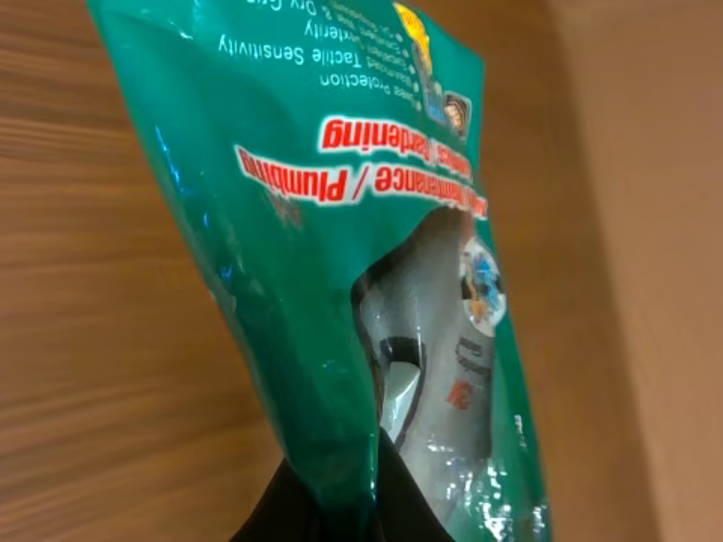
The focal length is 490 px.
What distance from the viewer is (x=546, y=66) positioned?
44.2cm

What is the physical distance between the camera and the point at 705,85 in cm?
37.9

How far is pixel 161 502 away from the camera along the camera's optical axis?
18.0 centimetres

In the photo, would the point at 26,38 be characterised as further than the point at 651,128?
No

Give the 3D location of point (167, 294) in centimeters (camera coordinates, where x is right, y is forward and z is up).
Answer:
(-7.7, 19.2, -0.9)

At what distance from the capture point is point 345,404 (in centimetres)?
6.8

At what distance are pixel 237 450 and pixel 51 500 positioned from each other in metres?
0.07

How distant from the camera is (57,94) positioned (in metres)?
0.17

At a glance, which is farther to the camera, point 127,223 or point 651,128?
point 651,128

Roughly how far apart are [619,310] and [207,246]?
44.9 cm

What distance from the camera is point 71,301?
0.553 ft

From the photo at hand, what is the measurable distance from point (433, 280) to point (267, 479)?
148mm

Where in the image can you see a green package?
(317, 226)

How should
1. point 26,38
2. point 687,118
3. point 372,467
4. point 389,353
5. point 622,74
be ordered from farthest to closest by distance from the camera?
1. point 622,74
2. point 687,118
3. point 26,38
4. point 389,353
5. point 372,467

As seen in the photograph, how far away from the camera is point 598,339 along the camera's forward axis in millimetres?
433

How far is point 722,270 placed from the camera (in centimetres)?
38.4

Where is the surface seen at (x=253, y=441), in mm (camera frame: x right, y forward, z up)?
(-46, 208, -73)

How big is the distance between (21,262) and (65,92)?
66 mm
